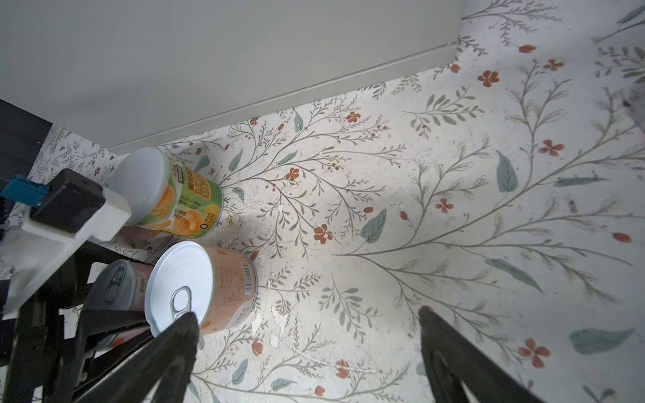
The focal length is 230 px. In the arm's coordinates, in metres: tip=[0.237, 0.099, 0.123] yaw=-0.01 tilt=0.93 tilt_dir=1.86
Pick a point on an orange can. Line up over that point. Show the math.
Orange can: at (202, 285)
Spot straight below the gripper: (356, 312)
Error right in the image ≈ -0.112 m
Error up in the image ≈ 0.020 m
Image right, in the arm's axes = (cos(yaw), sin(yaw)) = (cos(-0.01), sin(-0.01)) = (1.000, -0.010)
Image up, in the arm's axes = (-sin(yaw), cos(yaw)) = (0.010, 1.000)
Move = error right · image right + error up · image up = -0.112 · (1.000, -0.010) + 0.020 · (0.010, 1.000) = (-0.112, 0.021) m
Goal = tip + move = (0.237, 0.099) + (-0.112, 0.021) = (0.125, 0.120) m
Distance to move = √((-0.112)² + 0.021²) = 0.114 m
Lined up before moving (within 0.02 m)? 0.114 ≥ 0.02, so no
